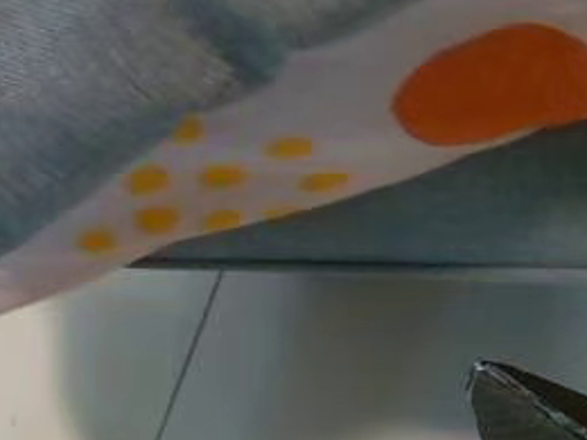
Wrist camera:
Give me the depth of the surface at (14,423). Report lengths in centimetres.
83.4 cm

depth of the surface at (531,391)
Report lengths in centimetres.
10.6 cm

What's the distance from my viewpoint to the surface at (574,152)? Report lengths in centimetres.
32.5 cm

Find the distance between the surface at (432,68) and the camera. Report lengths in centimetres.
28.1 cm

between the surface at (323,141) and the surface at (125,59) which is further from camera
the surface at (323,141)

In the actual world, the surface at (432,68) is how far from the surface at (323,141)? Report lengths in centimetres.
3.9 cm

Give the 3D distance separating the surface at (574,152) and the surface at (502,104). Report lengths in centimetres.
4.0 cm

